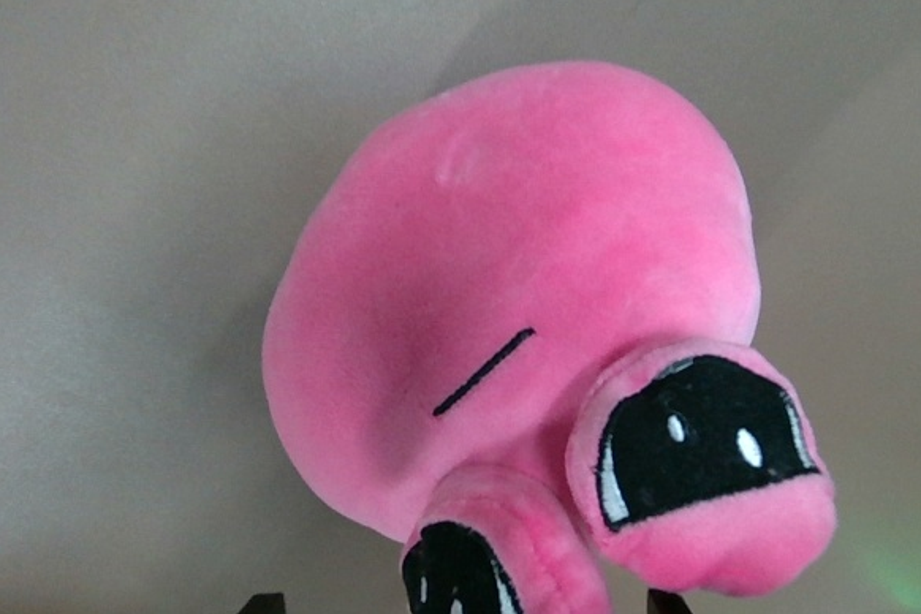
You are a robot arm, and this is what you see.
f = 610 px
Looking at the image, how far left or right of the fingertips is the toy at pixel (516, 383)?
1.3 centimeters to the right
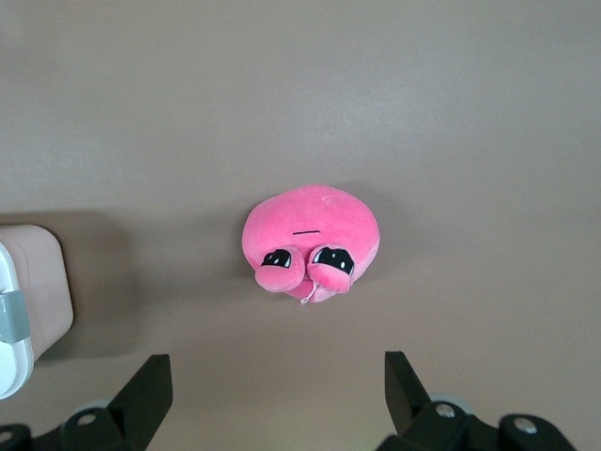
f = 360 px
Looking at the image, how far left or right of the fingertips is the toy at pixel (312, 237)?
2.5 centimeters to the right
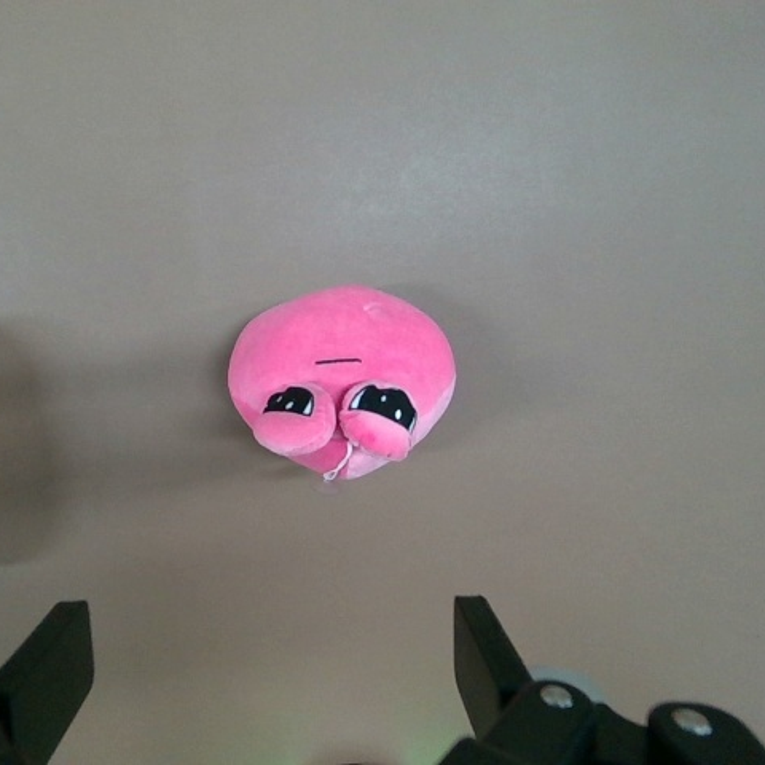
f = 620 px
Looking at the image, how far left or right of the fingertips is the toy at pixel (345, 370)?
3.6 centimeters to the right
